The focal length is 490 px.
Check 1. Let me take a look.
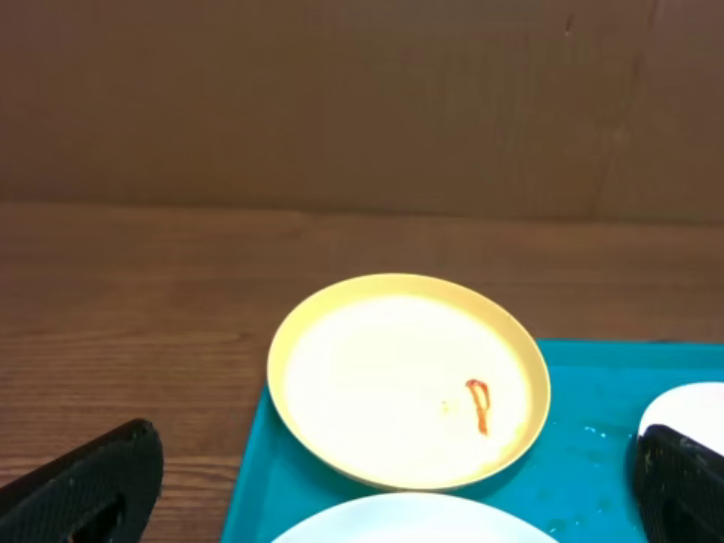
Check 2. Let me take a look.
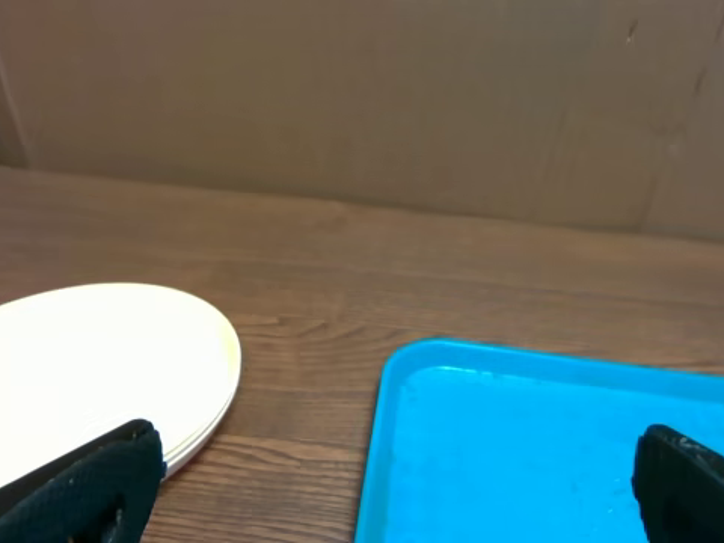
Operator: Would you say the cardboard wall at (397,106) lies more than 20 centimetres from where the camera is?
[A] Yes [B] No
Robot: A
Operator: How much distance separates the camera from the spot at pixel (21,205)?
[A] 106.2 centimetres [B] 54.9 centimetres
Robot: B
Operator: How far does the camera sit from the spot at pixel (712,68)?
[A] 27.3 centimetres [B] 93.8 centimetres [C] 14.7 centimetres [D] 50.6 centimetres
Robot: D
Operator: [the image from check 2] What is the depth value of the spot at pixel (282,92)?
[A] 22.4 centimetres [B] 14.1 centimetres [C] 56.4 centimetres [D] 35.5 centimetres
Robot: C
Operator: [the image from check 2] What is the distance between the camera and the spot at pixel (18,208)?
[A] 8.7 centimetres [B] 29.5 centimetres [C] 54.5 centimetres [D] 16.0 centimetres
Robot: C
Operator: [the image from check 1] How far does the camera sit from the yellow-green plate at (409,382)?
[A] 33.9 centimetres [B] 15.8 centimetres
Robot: A
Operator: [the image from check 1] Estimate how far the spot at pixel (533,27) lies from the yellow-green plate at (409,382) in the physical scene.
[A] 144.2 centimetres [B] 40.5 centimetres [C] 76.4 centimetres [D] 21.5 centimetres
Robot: B
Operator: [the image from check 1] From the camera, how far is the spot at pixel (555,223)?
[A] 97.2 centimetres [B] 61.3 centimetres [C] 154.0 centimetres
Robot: B
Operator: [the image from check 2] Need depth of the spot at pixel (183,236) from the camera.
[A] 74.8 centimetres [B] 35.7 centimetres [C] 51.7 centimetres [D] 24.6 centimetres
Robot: C
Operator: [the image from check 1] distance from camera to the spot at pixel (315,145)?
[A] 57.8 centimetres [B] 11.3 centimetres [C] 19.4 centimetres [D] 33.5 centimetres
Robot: A
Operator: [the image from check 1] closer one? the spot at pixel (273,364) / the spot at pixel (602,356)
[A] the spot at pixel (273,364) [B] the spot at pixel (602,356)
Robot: A
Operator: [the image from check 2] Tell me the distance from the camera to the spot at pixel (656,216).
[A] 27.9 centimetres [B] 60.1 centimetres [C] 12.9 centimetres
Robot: B
